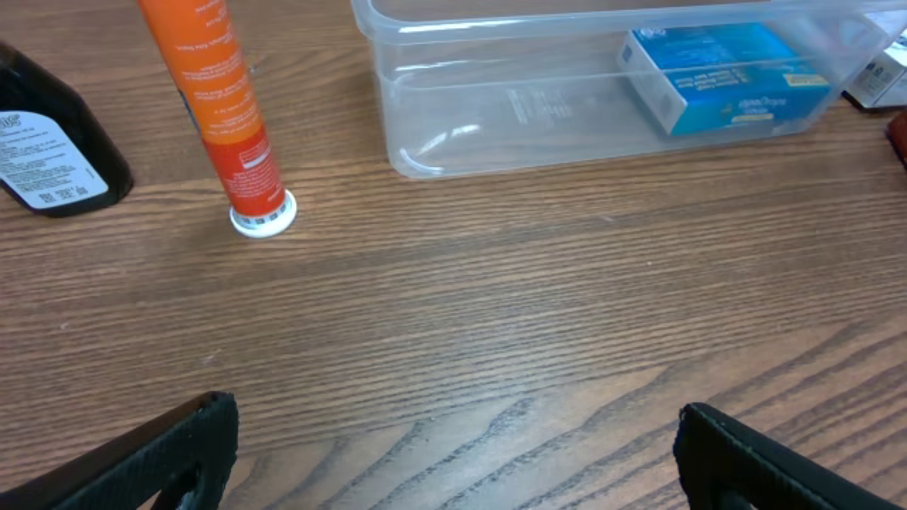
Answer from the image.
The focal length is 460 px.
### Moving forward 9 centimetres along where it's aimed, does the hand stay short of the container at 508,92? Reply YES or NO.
YES

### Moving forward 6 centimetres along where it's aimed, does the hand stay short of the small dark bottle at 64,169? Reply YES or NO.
YES

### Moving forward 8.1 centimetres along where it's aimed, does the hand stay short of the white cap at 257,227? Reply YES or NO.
YES

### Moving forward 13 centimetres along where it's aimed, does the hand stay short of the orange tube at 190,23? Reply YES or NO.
NO

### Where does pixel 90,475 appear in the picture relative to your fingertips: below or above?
In the picture, pixel 90,475 is below the fingertips.

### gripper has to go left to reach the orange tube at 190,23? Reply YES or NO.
YES

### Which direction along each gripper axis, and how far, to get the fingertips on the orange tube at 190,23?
It's 8.9 centimetres to the left, 7.5 centimetres up and 10.3 centimetres forward in the gripper's frame.

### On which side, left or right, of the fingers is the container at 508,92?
My answer: right.

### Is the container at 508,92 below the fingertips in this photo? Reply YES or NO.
NO.

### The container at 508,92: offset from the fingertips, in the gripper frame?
In gripper coordinates, the offset from the fingertips to the container at 508,92 is 2.7 centimetres to the right, 4.5 centimetres up and 16.9 centimetres forward.

